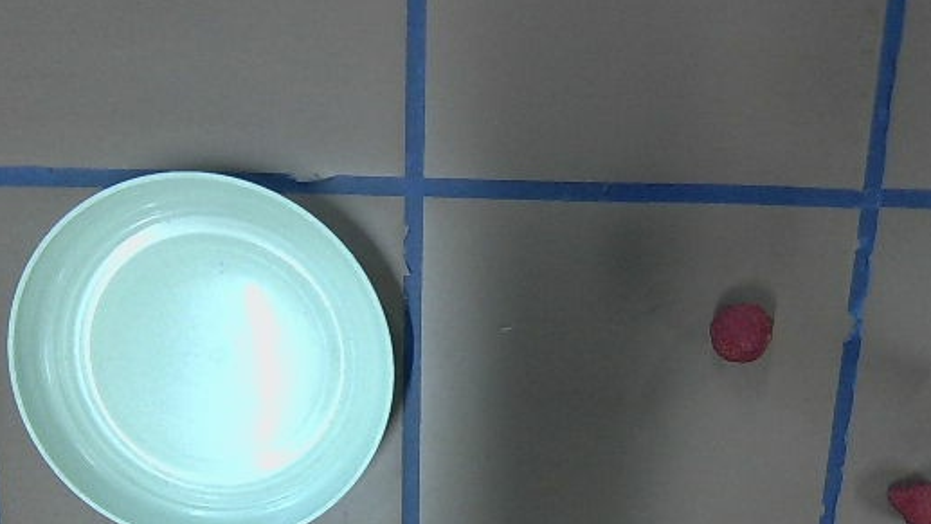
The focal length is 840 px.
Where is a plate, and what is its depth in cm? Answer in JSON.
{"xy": [204, 355], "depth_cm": 44.7}
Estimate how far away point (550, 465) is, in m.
0.468
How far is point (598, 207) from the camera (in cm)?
43.4
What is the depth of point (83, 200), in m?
0.432
